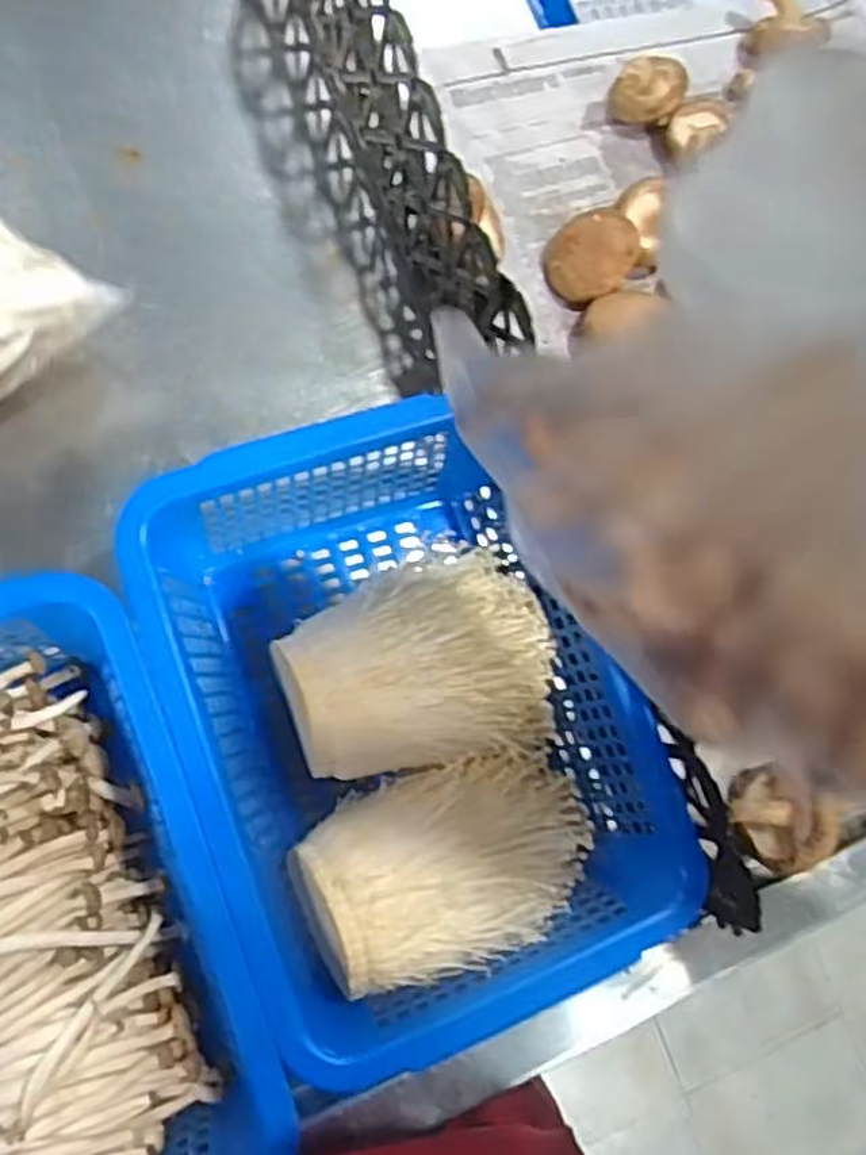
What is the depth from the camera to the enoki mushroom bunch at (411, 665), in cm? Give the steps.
Opposite edges: (280, 687), (551, 634)
Physical size across the view ≈ 14.7 cm
Size in pixels = √((551 - 280)² + (687 - 634)²) = 276 px
Focal length ≈ 860 px
Depth = focal length × physical size / size in pixels = 860 × 14.7 / 276 = 45.8 cm
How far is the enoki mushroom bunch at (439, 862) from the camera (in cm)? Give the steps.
Opposite edges: (306, 921), (588, 816)
Physical size across the view ≈ 15.2 cm
Size in pixels = √((588 - 306)² + (921 - 816)²) = 301 px
Depth = focal length × physical size / size in pixels = 860 × 15.2 / 301 = 43.4 cm
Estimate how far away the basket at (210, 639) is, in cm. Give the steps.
Opposite edges: (309, 424), (511, 1028)
Physical size across the view ≈ 33.3 cm
Size in pixels = √((511 - 309)² + (1028 - 424)²) = 637 px
Depth = focal length × physical size / size in pixels = 860 × 33.3 / 637 = 45.0 cm
